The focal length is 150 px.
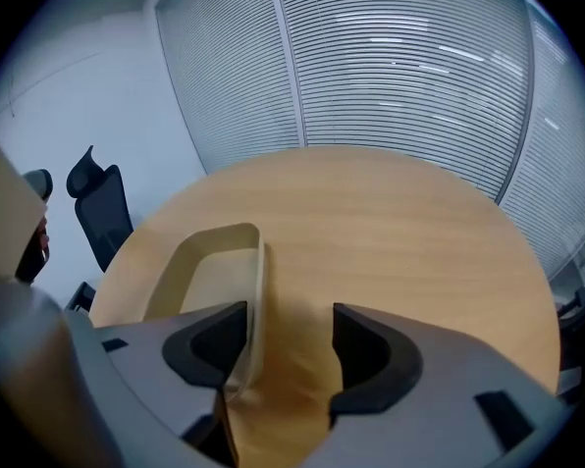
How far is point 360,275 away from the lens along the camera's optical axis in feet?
0.50

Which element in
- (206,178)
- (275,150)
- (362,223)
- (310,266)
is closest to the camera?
(310,266)

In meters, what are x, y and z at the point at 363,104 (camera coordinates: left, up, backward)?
(-0.302, 0.555, -0.477)

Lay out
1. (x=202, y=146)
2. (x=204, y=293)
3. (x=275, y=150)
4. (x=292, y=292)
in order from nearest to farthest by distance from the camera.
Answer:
(x=204, y=293)
(x=292, y=292)
(x=275, y=150)
(x=202, y=146)

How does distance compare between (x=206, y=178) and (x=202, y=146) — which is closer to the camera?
(x=206, y=178)

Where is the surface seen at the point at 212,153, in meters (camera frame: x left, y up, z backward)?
(0.698, 0.701, -1.113)

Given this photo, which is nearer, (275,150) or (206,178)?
(206,178)

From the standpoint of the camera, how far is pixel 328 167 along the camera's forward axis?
38.5 centimetres

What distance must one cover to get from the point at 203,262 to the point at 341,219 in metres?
0.19

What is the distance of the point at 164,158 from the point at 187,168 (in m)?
0.24

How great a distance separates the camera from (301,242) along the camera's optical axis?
20.2 cm

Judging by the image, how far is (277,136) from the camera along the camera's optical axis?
77.4 cm

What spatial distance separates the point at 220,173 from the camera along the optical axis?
53.5 cm

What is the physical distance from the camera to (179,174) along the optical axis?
46.09 inches

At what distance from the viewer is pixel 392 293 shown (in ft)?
0.42

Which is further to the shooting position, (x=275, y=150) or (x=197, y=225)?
(x=275, y=150)

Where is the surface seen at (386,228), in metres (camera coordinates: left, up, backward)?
(-0.135, 0.009, -0.193)

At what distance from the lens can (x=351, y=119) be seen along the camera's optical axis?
0.55m

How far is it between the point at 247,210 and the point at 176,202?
340 mm

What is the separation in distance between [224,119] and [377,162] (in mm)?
1032

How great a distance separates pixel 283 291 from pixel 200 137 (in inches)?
58.56

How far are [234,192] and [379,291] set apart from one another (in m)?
0.38

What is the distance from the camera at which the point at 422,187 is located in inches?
9.90
